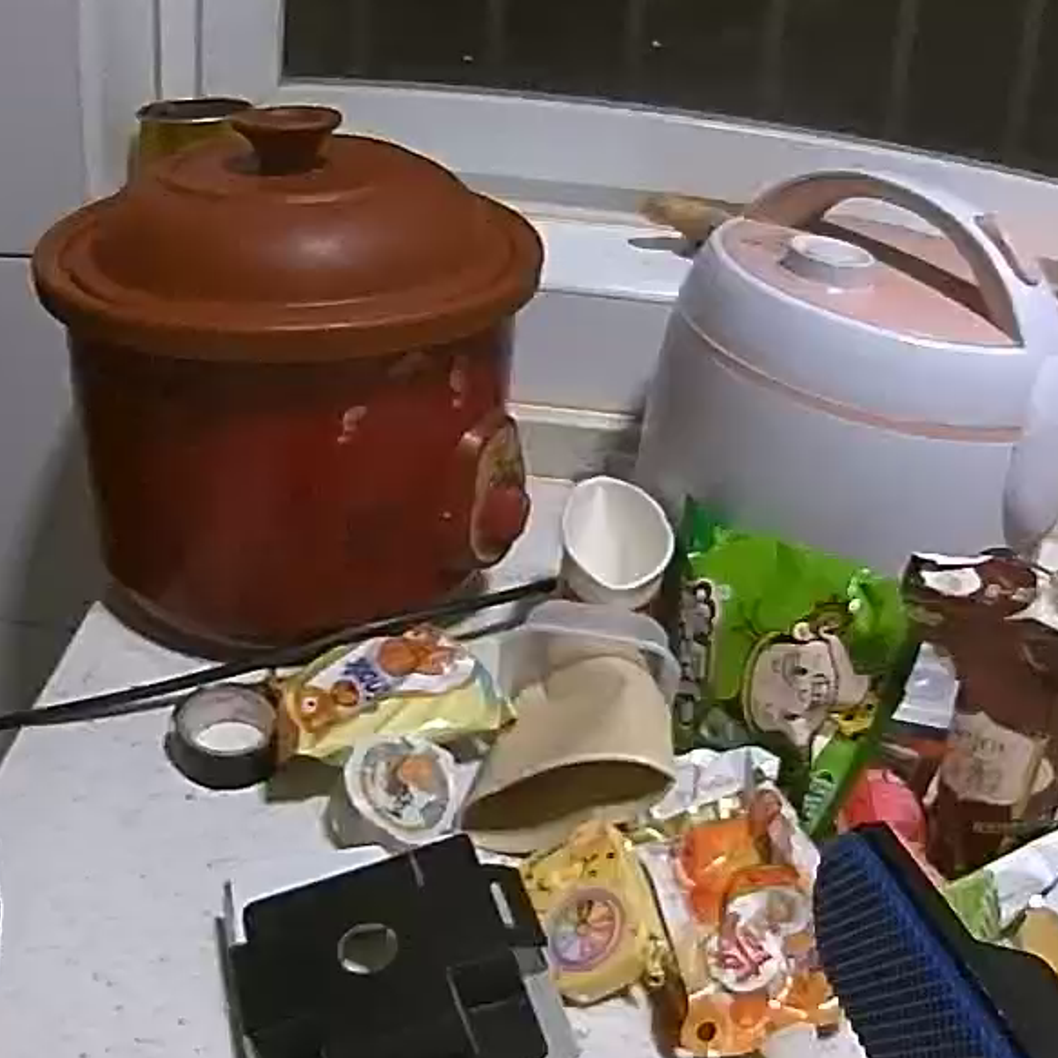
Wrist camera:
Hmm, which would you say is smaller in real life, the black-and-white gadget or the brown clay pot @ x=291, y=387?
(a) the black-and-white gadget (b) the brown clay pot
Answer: (a) the black-and-white gadget
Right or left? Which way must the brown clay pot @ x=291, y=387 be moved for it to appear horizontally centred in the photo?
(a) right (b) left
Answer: (a) right
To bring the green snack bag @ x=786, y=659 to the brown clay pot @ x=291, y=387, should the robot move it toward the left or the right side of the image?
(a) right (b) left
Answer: (b) left
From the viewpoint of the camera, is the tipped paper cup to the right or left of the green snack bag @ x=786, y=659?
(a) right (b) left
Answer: (b) left
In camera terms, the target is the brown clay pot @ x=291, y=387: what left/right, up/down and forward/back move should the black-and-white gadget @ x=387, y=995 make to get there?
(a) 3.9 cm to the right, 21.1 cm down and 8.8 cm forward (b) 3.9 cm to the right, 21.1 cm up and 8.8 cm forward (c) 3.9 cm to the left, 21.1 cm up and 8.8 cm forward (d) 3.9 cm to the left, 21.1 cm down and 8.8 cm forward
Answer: (c) 3.9 cm to the left, 21.1 cm up and 8.8 cm forward
